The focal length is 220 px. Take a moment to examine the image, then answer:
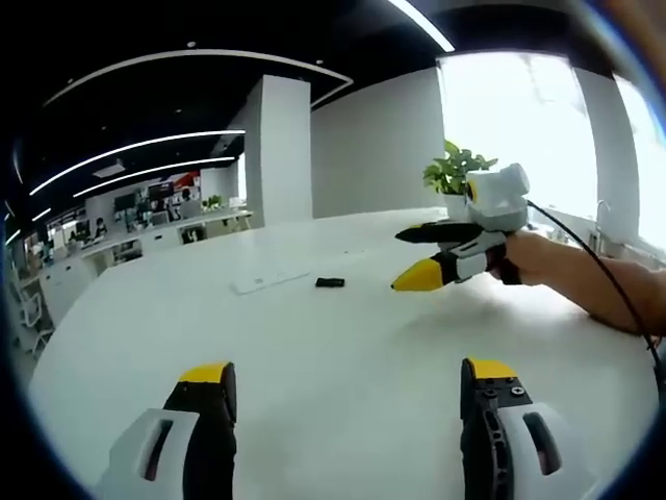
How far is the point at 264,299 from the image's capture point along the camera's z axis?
286 millimetres

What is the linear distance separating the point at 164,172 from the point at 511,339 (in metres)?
7.177

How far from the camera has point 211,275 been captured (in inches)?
14.70

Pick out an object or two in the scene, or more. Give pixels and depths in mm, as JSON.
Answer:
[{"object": "small black buckle", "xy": [330, 282], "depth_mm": 320}, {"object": "white power strip", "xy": [270, 279], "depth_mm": 350}, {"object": "potted plant", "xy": [455, 170], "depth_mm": 785}, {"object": "broad white table", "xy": [344, 354], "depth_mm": 184}]

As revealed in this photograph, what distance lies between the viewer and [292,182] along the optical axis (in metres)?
2.578

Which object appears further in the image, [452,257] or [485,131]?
[485,131]

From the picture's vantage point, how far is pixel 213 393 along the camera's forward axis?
2.70 inches

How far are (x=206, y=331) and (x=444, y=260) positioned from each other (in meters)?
0.267

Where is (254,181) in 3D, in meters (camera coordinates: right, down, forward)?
(-1.099, -1.000, 2.468)

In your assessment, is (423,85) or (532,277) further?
(423,85)

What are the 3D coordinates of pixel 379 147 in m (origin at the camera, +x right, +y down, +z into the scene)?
(0.480, -1.508, 2.602)

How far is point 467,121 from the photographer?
1763 millimetres

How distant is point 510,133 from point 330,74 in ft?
7.714

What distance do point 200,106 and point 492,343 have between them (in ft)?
14.015

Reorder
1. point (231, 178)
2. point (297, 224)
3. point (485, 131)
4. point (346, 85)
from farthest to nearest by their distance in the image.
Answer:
point (231, 178)
point (346, 85)
point (485, 131)
point (297, 224)

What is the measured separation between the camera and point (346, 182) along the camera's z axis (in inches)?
125.30

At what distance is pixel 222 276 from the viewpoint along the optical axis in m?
0.371

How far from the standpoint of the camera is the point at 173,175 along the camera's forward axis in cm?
453.9
